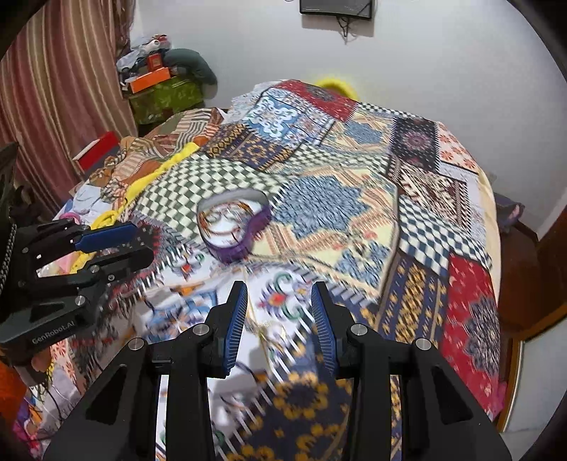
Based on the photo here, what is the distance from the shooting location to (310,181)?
33.3 centimetres

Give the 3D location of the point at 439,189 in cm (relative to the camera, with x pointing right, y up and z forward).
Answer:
(38.4, 10.6, 40.4)

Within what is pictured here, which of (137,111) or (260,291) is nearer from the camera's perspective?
(260,291)

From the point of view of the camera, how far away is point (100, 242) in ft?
0.439

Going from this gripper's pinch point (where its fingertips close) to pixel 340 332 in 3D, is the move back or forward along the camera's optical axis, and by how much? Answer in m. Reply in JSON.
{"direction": "back", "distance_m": 0.052}

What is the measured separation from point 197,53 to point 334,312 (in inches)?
68.90

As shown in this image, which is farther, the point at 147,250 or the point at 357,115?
the point at 357,115

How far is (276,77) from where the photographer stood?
1.197 meters

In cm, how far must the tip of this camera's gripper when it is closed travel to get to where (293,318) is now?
6.9

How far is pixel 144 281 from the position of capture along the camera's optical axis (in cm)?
24.3

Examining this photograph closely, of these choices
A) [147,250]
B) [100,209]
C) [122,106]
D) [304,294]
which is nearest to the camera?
[147,250]

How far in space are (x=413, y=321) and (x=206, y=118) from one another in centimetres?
108.5

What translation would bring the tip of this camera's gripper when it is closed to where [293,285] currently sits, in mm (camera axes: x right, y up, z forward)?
(15, -11, 74)

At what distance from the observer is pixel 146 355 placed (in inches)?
2.37

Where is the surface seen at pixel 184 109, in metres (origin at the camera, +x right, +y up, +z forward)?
(-0.696, 0.943, 1.362)

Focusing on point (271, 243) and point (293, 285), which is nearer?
point (293, 285)

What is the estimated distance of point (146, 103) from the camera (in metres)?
1.178

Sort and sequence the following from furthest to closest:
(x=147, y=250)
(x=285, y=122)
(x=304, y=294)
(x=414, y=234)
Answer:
1. (x=285, y=122)
2. (x=414, y=234)
3. (x=304, y=294)
4. (x=147, y=250)

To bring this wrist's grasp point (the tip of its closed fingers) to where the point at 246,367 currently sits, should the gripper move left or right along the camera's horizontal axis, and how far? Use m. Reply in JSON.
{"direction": "left", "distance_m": 0.025}

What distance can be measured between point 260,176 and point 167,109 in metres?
1.084

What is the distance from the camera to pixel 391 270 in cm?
21.7

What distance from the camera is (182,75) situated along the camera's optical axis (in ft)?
3.805

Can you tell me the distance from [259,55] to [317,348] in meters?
1.591

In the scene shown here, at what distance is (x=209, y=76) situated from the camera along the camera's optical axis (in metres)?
1.281

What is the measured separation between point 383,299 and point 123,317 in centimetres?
29.2

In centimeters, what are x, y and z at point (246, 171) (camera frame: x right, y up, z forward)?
(-5.6, 11.9, 39.7)

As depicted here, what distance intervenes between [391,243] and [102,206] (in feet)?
2.709
